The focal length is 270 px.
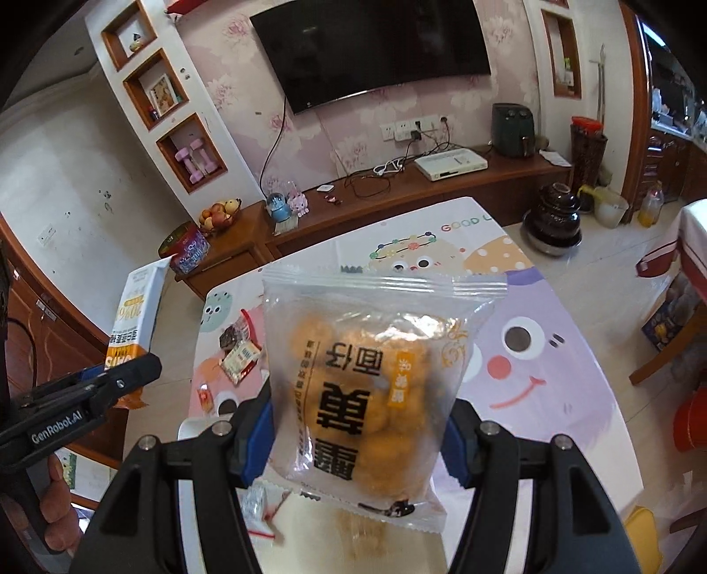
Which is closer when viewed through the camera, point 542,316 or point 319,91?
point 542,316

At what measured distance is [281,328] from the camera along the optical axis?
99 millimetres

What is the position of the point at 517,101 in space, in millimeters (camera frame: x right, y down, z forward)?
(985, -1224, 1057)

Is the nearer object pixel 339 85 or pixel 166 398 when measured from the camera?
pixel 339 85

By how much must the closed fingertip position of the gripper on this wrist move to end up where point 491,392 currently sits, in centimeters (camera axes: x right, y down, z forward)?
(16.8, 7.3, 16.2)

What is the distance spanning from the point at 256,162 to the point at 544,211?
1531mm

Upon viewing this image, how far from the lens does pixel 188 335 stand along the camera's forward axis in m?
1.593

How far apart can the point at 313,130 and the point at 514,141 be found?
1.069m

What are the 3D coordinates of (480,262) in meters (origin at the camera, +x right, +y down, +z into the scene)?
(0.212, -0.071, 0.417)

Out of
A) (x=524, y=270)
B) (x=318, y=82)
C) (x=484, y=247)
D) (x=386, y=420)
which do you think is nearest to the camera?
(x=386, y=420)

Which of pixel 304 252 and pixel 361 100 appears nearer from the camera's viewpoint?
pixel 304 252

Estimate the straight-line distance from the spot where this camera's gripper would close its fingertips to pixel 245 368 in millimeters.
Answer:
347

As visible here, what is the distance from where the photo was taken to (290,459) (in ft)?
0.312

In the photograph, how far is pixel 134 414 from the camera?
4.303 ft

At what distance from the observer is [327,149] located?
1.293m

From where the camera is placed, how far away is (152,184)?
207.3 cm

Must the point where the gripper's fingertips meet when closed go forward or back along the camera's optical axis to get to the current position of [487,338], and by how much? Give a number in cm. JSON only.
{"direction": "forward", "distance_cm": 20.6}

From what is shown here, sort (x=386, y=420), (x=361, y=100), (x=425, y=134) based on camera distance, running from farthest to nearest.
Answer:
1. (x=425, y=134)
2. (x=361, y=100)
3. (x=386, y=420)

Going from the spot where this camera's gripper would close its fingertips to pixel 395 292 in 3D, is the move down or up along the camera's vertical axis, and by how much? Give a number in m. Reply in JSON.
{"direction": "up", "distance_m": 0.040}

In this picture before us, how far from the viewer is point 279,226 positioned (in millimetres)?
1297

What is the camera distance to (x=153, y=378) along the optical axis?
0.450 feet

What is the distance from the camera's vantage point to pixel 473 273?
407 millimetres

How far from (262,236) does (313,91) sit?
76.4 cm

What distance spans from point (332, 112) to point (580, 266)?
4.965ft

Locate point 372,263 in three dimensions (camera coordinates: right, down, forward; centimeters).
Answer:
(3.3, -7.4, 48.8)

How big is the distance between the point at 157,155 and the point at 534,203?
80.10 inches

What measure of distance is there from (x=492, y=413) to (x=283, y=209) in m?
1.292
